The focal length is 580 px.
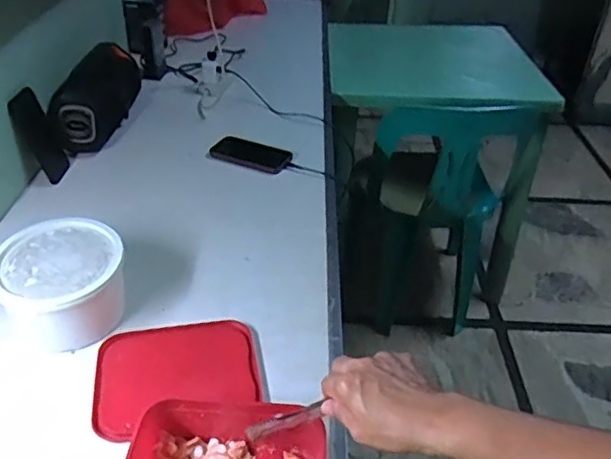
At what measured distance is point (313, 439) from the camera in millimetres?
657

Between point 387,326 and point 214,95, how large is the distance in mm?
875

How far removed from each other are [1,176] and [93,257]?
1.050ft

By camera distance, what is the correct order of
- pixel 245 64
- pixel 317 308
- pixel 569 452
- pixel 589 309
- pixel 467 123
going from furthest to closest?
pixel 589 309
pixel 245 64
pixel 467 123
pixel 317 308
pixel 569 452

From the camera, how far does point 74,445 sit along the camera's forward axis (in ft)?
2.10

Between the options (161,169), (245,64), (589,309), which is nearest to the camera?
(161,169)

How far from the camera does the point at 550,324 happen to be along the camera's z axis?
1.79m

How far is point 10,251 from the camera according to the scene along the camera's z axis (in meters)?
0.76

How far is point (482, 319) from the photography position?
178.4 cm

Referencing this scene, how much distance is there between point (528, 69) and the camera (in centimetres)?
170.9

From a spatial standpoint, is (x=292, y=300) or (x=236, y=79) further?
(x=236, y=79)

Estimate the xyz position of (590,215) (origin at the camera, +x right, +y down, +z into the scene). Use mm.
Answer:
(1071, -53, 2221)

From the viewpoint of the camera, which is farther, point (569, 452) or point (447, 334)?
point (447, 334)

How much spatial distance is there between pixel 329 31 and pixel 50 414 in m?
1.48

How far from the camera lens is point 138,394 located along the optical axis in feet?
2.31

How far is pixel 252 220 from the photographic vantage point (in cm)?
100.8

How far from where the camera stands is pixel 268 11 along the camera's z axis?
1.98 metres

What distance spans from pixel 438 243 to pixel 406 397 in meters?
1.60

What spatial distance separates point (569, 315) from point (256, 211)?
124.1 cm

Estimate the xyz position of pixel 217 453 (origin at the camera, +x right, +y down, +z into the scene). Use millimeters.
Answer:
(-96, 244, 640)

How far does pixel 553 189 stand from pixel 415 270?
29.21 inches

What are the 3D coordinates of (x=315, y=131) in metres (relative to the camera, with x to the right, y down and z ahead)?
(0.021, -0.213, 1.272)

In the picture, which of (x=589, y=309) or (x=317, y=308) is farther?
(x=589, y=309)
